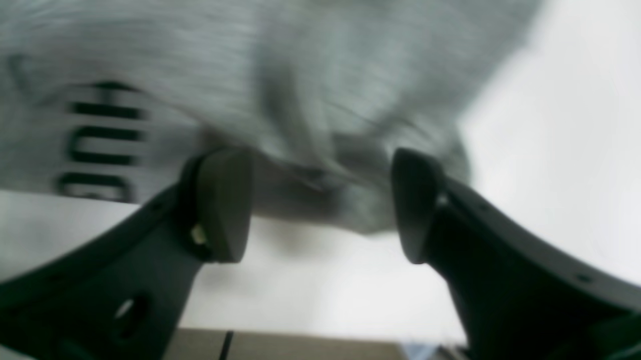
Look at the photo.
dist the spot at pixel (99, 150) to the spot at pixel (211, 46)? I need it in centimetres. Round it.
8 cm
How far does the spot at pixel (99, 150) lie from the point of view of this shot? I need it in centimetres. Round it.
14 cm
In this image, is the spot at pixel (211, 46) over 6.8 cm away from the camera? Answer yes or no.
yes
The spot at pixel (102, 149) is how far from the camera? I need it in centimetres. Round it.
14 cm
